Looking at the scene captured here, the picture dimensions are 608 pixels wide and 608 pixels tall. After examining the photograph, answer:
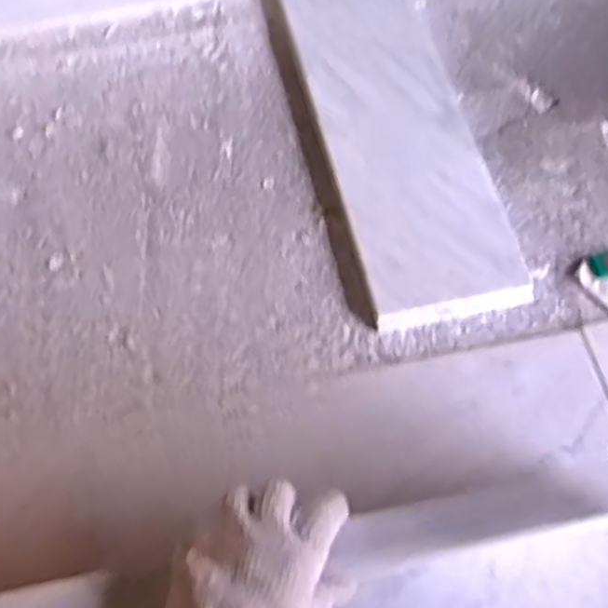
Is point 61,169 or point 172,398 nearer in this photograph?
point 172,398

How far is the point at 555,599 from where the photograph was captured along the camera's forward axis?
593mm

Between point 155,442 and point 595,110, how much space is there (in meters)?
0.58

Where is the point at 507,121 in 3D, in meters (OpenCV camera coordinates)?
(0.225, -0.204, 0.803)

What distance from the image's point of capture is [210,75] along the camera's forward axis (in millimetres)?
809

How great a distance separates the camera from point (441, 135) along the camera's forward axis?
763 mm

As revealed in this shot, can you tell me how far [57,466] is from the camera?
634 mm

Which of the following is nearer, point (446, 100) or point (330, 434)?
point (330, 434)

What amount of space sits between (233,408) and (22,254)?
262 millimetres

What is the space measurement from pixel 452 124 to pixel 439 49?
117mm

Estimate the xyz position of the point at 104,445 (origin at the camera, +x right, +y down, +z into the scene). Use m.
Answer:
(-0.177, 0.124, 0.647)

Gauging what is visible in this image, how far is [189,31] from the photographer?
0.84 metres

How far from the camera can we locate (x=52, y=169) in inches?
29.49

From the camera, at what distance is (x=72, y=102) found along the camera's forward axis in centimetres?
78.8

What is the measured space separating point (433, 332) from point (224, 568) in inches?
13.65

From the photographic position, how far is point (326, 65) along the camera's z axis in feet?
2.60

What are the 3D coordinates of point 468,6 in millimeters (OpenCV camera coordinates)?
(200, -363, 870)

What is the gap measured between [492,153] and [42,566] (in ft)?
1.93

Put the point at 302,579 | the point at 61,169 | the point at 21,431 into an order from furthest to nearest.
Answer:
the point at 61,169
the point at 21,431
the point at 302,579

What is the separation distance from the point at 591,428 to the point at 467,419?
4.28 inches

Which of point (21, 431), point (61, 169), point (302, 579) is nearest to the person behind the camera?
point (302, 579)

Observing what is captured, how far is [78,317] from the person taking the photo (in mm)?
689

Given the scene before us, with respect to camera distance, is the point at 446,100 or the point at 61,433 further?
the point at 446,100
